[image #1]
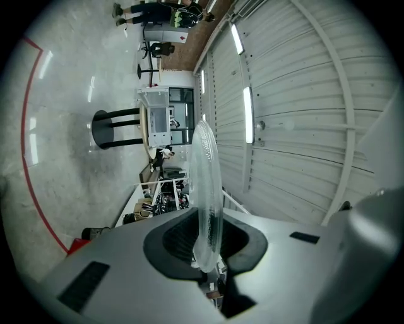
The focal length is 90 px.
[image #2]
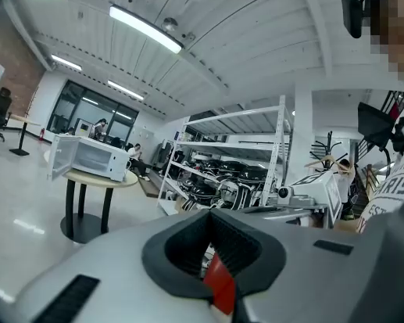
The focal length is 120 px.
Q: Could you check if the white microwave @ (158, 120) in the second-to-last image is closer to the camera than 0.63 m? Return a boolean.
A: false
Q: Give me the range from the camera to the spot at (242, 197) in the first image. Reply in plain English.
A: That's 3.10 m.
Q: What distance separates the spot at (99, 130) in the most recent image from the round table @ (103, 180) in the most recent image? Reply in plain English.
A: About 4.53 m, straight-line.
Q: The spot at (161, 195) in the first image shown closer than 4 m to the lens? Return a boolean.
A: true
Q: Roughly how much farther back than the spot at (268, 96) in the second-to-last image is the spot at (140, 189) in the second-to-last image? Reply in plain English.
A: My estimate is 0.69 m.
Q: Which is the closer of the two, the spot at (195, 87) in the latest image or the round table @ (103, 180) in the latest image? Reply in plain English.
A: Should be the round table @ (103, 180) in the latest image.
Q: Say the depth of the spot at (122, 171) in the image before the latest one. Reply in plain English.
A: 1.85 m.
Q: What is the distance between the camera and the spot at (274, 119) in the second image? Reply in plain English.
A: About 1.39 m from the camera.
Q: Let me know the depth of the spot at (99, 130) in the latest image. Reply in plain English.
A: Estimated at 3.80 m.
